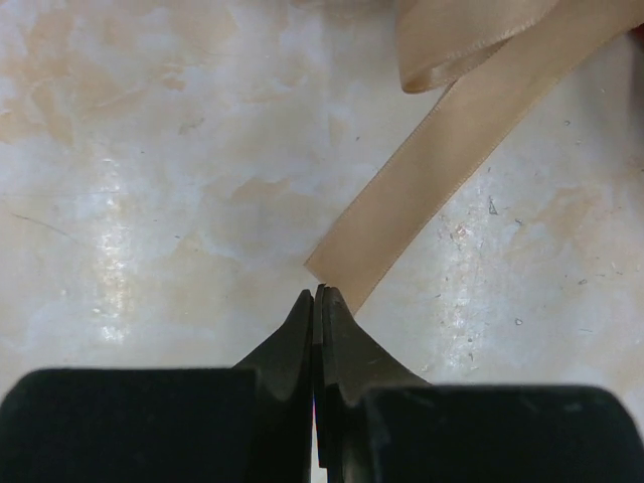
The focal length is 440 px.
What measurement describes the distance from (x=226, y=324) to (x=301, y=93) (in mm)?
90

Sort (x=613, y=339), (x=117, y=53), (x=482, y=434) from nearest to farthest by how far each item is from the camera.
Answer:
(x=482, y=434) → (x=117, y=53) → (x=613, y=339)

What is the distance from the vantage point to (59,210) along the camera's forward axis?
15.8 cm

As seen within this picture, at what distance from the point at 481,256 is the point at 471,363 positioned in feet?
0.14

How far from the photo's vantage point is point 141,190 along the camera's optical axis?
15.8cm

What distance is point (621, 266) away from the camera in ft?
0.55

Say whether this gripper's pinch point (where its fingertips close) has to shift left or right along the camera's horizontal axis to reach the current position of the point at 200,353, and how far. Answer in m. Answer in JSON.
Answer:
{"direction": "left", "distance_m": 0.047}

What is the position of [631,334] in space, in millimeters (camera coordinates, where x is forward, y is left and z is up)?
(172, -123, -37)

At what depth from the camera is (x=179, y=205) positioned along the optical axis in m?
0.16

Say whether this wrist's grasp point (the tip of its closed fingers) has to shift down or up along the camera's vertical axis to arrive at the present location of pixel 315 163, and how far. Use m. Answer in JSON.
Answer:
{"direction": "up", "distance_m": 0.048}

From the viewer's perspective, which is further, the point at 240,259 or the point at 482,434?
the point at 240,259

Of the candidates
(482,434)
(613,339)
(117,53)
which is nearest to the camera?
(482,434)

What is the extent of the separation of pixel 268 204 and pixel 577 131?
116 millimetres

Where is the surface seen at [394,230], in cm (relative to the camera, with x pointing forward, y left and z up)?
(16.3, -2.7, 0.4)

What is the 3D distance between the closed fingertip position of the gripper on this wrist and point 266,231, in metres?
0.03

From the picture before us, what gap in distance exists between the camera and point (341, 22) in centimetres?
15.0

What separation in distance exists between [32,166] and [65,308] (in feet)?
0.18

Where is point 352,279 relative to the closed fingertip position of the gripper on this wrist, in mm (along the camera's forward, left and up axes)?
(16, -12, 5)

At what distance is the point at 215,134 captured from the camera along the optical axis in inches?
6.12

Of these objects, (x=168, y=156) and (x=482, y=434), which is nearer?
(x=482, y=434)

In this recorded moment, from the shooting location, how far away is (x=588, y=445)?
31 mm

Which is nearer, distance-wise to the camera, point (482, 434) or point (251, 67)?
point (482, 434)

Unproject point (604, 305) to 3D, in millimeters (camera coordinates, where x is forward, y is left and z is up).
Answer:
(169, -111, -25)

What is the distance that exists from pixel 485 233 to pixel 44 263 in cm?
16.6

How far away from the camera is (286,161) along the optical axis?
158 millimetres

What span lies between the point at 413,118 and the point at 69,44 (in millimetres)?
123

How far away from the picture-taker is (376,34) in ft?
0.50
